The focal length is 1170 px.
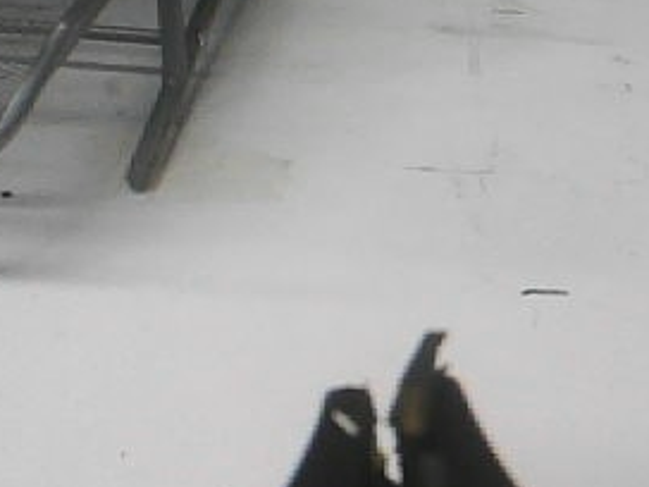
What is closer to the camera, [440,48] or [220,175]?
[220,175]

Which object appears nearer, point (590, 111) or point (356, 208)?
point (356, 208)

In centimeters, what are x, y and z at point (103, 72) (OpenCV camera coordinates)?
(-9.6, -7.5, 51.4)

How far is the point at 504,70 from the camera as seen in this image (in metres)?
0.511

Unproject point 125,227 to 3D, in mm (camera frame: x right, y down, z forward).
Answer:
(-71, -6, 425)

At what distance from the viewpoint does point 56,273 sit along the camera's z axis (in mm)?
404

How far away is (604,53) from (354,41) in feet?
0.374

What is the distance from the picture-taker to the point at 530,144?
1.516 ft

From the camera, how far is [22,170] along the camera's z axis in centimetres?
45.5

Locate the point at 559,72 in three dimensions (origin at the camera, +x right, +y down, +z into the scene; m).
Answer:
(0.103, -0.075, 0.507)

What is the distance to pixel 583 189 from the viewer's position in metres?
0.437

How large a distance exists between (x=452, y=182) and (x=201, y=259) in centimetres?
10.1

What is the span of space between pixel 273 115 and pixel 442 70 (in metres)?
0.081

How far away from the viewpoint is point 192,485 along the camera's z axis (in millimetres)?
328

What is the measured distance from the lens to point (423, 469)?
0.311ft

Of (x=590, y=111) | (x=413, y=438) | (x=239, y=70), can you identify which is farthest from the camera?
(x=239, y=70)

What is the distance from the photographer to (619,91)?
493 mm

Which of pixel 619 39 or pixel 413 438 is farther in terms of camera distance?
pixel 619 39

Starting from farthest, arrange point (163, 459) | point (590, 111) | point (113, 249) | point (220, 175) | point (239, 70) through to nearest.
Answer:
point (239, 70)
point (590, 111)
point (220, 175)
point (113, 249)
point (163, 459)

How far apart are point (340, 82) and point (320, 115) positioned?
0.094ft

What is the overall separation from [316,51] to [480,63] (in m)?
0.075

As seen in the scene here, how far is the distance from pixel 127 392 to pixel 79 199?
106 millimetres

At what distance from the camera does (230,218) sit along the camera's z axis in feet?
1.403
